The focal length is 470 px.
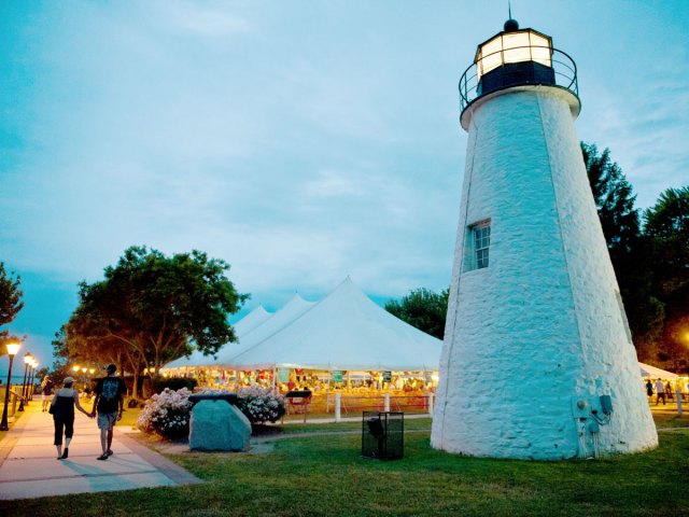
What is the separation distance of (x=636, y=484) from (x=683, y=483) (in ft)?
1.92

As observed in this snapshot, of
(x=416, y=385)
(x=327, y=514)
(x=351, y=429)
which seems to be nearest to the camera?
(x=327, y=514)

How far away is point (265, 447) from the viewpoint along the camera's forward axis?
30.1 ft

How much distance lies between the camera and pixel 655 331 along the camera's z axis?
23922 millimetres

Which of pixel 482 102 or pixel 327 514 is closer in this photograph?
pixel 327 514

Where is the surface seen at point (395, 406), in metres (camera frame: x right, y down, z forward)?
(2.01, 5.82, 18.52)

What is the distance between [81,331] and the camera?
2075cm

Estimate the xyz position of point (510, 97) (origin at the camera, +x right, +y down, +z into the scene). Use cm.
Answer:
(337, -326, 952)

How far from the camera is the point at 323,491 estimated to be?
540 centimetres

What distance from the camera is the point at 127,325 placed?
20750 millimetres

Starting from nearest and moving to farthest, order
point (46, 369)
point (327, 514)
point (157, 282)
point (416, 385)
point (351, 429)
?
point (327, 514) < point (351, 429) < point (157, 282) < point (416, 385) < point (46, 369)

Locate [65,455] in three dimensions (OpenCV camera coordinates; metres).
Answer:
(-4.43, 3.12, 7.46)

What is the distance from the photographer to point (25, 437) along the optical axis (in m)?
10.2

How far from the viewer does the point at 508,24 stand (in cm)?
978

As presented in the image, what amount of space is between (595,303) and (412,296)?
30.1 m

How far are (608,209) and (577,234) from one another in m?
18.2

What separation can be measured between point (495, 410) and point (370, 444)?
2.20m

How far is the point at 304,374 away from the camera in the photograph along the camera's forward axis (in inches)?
899

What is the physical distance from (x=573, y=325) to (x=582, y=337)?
255 mm

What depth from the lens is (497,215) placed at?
9.00 metres

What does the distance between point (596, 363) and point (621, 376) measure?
720mm

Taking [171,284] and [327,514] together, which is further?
[171,284]

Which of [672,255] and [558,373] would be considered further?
[672,255]
